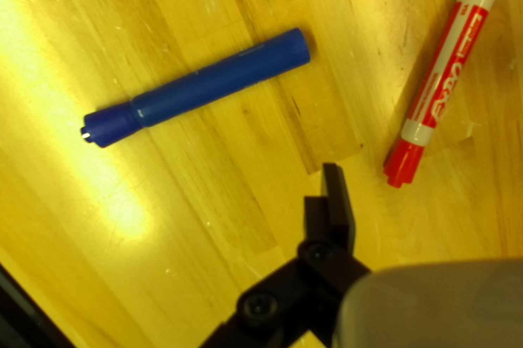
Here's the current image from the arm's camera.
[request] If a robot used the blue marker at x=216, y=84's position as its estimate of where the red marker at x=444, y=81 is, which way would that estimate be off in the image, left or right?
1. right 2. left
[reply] 2. left
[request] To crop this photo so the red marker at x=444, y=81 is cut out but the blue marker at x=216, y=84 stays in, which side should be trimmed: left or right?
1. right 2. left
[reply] 1. right
